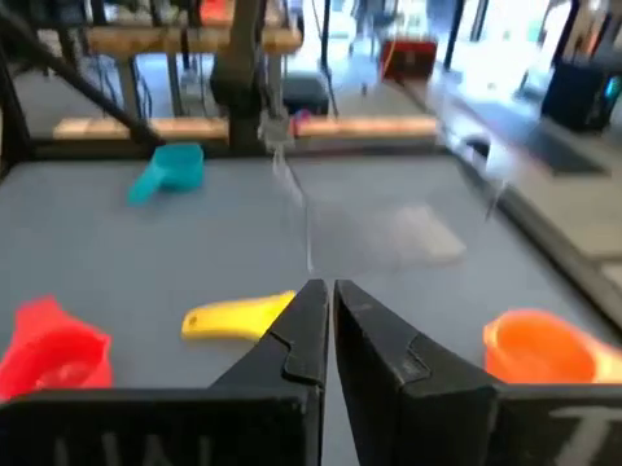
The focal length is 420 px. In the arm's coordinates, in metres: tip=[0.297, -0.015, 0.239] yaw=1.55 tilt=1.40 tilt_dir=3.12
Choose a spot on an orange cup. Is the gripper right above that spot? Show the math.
Orange cup: at (541, 351)
Spot straight below the gripper: below the picture
Error right in the picture ≈ 0.208 m
Error up in the picture ≈ 0.180 m
Picture right, in the arm's axes = (cos(yaw), sin(yaw)) = (cos(1.55), sin(1.55)) = (0.021, 1.000)
Picture up, in the arm's axes = (-sin(yaw), cos(yaw)) = (-1.000, 0.021)
Move = error right × picture right + error up × picture up = 0.208 × (0.021, 1.000) + 0.180 × (-1.000, 0.021) = (-0.176, 0.212) m
New position = tip + move = (0.297, -0.015) + (-0.176, 0.212) = (0.121, 0.197) m
Length of the move = √((-0.176)² + 0.212²) = 0.276 m
Lined up (within 0.02 m)? 0.276 ≥ 0.02, so no
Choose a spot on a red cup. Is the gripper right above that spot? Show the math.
Red cup: at (55, 357)
Spot straight below the gripper: below the picture
Error right in the picture ≈ -0.210 m
Error up in the picture ≈ 0.166 m
Picture right, in the arm's axes = (cos(yaw), sin(yaw)) = (cos(1.55), sin(1.55)) = (0.021, 1.000)
Picture up, in the arm's axes = (-sin(yaw), cos(yaw)) = (-1.000, 0.021)
Move = error right × picture right + error up × picture up = -0.210 × (0.021, 1.000) + 0.166 × (-1.000, 0.021) = (-0.170, -0.207) m
New position = tip + move = (0.297, -0.015) + (-0.170, -0.207) = (0.127, -0.222) m
Length of the move = √((-0.170)² + (-0.207)²) = 0.268 m
Lined up (within 0.02 m)? 0.268 ≥ 0.02, so no
